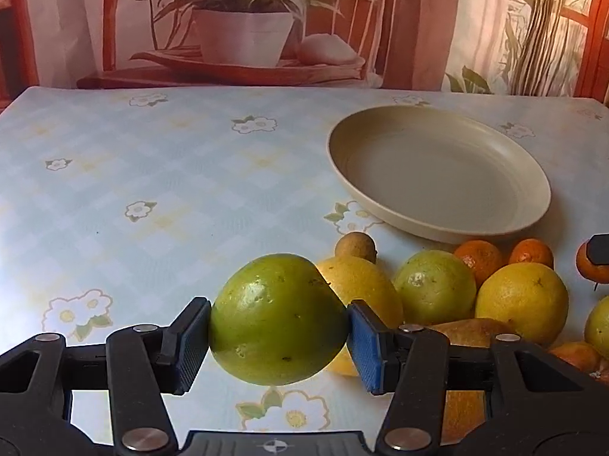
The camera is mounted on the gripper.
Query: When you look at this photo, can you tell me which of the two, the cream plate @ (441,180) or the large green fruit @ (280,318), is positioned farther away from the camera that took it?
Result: The cream plate is further away.
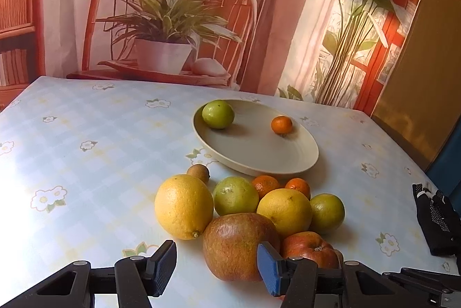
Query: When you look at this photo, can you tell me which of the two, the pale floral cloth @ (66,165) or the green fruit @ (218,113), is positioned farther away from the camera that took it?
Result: The green fruit is further away.
